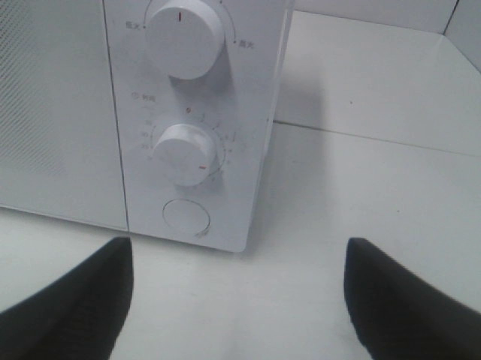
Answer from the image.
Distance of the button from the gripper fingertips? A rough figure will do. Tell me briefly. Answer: 16cm away.
